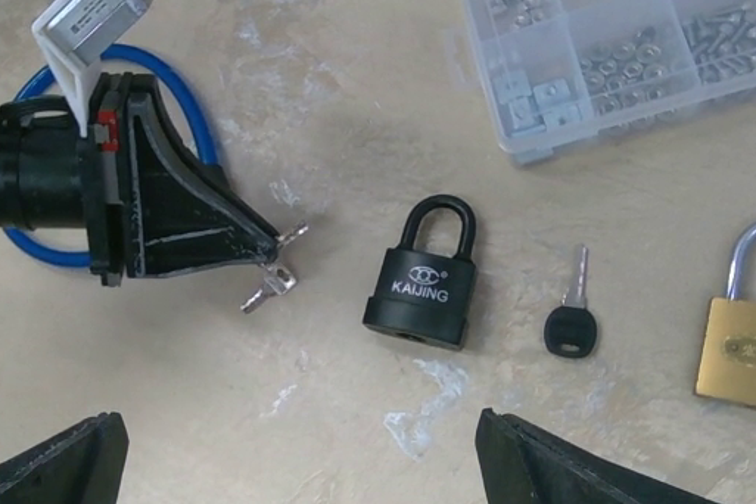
Suppose a coordinate system puts the black padlock at (422, 298) at a higher x than the small key at (571, 335). Toward which image side, left or right, does x increase?
Answer:
Left.
Is the small key at (571, 335) farther from the left or right edge of the photo?
Answer:
Left.
